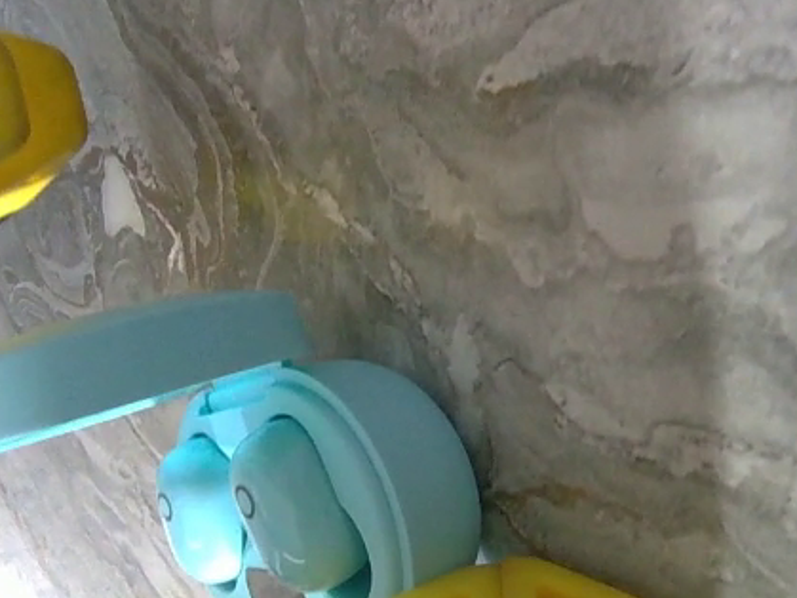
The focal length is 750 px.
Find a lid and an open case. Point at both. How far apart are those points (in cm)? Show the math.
Lid: pixel (90, 374), depth ≈ 7.4 cm
Open case: pixel (409, 463), depth ≈ 8.7 cm
Gap in the image plane ≈ 3.3 cm
Depth gap = 8.7 - 7.4 = 1.3 cm
Distance = √(gap in the image plane² + depth gap²) = √(3.3² + 1.3²) = 3.5 cm
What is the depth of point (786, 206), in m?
0.064
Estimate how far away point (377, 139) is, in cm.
9.8
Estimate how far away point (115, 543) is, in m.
0.203
